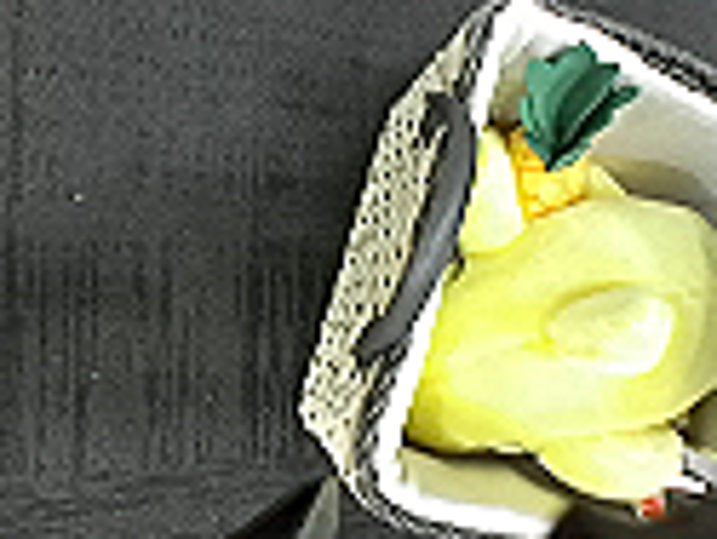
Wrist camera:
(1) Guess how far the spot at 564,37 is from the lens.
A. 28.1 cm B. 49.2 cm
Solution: A. 28.1 cm
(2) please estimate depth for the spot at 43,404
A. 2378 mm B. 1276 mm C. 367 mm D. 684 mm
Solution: C. 367 mm
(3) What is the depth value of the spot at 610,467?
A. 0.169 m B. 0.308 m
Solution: B. 0.308 m
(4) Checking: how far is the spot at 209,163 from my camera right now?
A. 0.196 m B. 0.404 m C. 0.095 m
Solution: B. 0.404 m
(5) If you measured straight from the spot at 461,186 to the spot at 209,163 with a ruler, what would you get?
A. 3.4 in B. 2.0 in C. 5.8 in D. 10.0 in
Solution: D. 10.0 in
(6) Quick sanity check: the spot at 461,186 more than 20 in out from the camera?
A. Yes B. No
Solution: B. No
